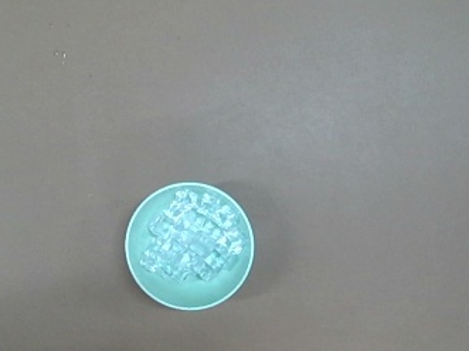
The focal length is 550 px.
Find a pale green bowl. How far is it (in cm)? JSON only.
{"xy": [194, 295], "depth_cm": 60.2}
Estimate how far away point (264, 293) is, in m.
0.633
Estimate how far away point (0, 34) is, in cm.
59.5
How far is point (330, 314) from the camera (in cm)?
63.6
